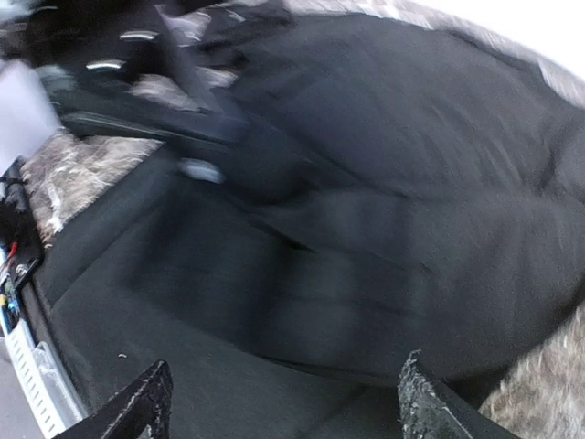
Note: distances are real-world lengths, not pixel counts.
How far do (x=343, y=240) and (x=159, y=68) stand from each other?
0.191 metres

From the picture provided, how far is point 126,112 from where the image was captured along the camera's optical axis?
11.4 centimetres

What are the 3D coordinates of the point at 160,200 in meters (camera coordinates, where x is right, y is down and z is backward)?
(-0.131, -0.021, -0.314)

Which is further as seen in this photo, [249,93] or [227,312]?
[249,93]

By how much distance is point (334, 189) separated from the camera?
28.1cm

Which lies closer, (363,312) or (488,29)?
(363,312)

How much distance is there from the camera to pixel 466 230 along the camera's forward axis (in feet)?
0.780

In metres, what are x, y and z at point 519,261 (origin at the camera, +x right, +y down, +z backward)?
(0.203, 0.035, -0.216)

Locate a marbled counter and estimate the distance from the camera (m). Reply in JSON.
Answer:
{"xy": [64, 175], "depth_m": 0.383}

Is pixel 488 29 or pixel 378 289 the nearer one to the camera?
pixel 378 289

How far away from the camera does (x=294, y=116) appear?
1.103 feet

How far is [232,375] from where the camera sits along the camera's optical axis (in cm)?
21.9

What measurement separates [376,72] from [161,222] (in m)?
0.308

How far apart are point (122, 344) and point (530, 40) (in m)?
0.710

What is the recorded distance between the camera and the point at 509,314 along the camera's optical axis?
0.194 m

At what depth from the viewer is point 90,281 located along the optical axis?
280 mm

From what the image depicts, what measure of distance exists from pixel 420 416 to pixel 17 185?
0.597 m

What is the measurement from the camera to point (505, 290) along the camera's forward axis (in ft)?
0.670
